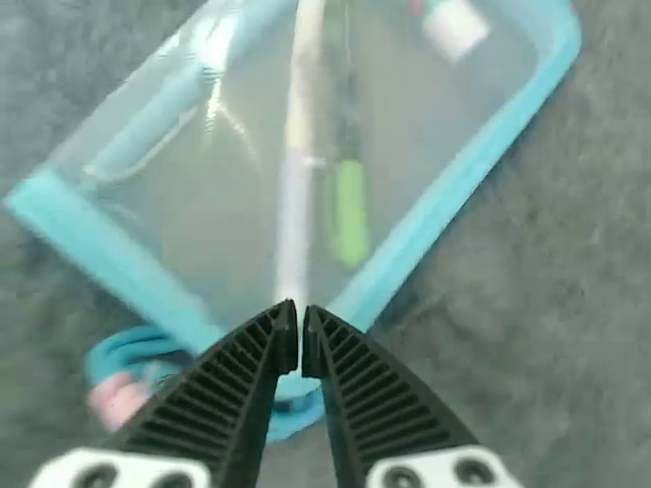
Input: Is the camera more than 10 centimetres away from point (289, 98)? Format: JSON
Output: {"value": true}
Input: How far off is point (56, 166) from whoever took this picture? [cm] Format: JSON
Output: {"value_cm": 17.7}
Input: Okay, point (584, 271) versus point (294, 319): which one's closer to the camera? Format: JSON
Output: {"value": "point (294, 319)"}
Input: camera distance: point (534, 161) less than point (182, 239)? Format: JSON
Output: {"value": false}
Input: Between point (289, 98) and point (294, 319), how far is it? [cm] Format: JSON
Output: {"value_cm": 9.9}
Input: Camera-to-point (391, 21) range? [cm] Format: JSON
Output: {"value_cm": 20.2}
